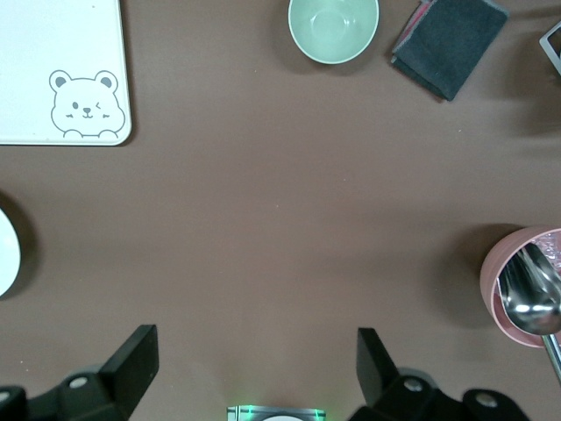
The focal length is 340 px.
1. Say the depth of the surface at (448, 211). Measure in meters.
About 0.565 meters.
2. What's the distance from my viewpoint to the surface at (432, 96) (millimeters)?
Approximately 521 millimeters.
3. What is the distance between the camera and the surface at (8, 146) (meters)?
It's 0.541 meters away.
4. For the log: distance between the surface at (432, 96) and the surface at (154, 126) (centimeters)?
The distance is about 43.6 centimeters.
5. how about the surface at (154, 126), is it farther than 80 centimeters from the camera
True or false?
false
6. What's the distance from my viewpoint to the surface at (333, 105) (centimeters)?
That's 52.5 centimeters.
